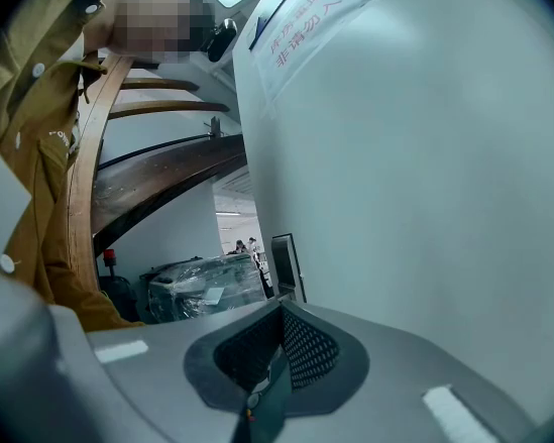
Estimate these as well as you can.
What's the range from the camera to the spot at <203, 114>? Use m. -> Somewhere near 2.746 m.
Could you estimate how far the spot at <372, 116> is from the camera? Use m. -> The spot at <372, 116> sits about 0.131 m away.
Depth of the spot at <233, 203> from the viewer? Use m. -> Close to 4.045 m.
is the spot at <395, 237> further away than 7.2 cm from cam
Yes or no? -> yes
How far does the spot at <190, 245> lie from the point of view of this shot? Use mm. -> Maybe 2027 mm.
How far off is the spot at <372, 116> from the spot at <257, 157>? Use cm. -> The distance is about 26.3 cm.
